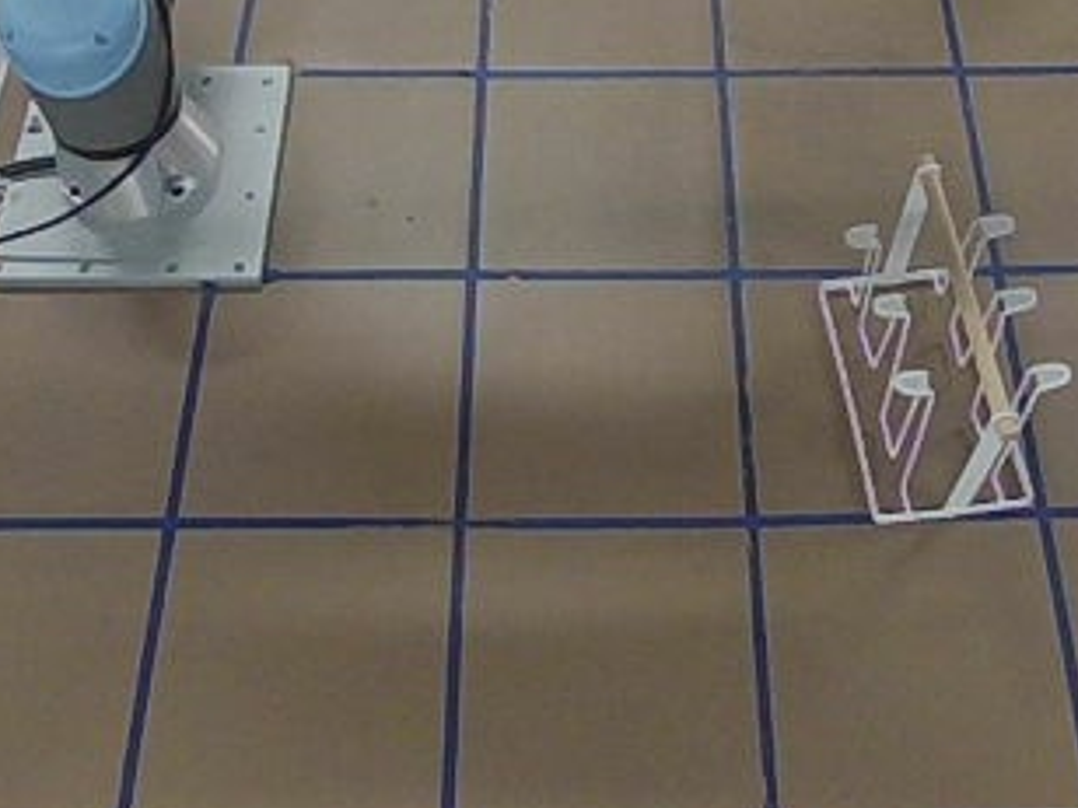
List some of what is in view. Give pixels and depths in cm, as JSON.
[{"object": "white wire rack", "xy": [939, 407], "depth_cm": 111.0}]
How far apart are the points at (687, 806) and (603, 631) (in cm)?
14.5
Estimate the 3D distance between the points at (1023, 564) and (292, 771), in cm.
59.2
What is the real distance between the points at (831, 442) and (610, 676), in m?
0.272
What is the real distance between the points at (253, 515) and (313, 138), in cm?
39.3
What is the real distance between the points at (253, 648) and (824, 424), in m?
0.501
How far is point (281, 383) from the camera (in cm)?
112.8
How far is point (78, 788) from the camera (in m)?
0.956
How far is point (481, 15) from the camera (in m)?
1.341
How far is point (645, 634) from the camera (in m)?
1.013
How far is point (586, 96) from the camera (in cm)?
128.1
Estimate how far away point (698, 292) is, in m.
1.166
